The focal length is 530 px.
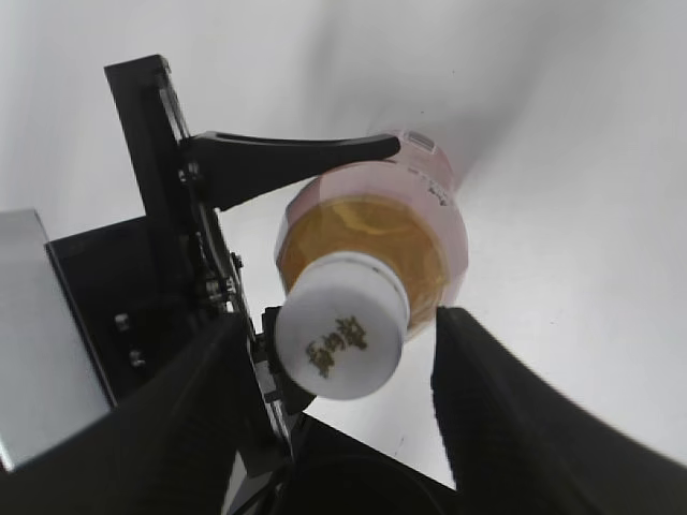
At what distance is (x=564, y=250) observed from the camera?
11.89 inches

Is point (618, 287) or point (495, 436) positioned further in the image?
point (618, 287)

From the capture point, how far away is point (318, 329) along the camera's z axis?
0.130 meters

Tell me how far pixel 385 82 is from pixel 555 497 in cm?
27.9

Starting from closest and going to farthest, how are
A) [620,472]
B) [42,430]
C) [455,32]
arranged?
[620,472] < [42,430] < [455,32]

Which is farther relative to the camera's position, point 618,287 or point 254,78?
point 254,78

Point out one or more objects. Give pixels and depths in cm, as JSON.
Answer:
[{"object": "cap", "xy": [342, 334], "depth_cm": 12.9}, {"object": "bottle", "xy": [429, 215], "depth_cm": 17.4}]

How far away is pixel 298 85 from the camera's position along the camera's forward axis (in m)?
0.326

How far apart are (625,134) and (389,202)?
17.8 cm

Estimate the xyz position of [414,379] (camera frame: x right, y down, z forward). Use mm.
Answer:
(45, 92, 344)

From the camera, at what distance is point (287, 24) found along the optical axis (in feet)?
1.049

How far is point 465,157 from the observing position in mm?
306

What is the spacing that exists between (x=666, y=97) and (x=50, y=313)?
0.291 meters

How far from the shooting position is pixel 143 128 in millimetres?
189

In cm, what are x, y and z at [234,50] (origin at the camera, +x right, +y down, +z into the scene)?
(-7.0, -11.8, 33.3)

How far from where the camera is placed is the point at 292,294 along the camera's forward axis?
5.26 inches

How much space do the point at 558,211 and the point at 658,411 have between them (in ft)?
0.425

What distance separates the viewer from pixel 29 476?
0.063 m
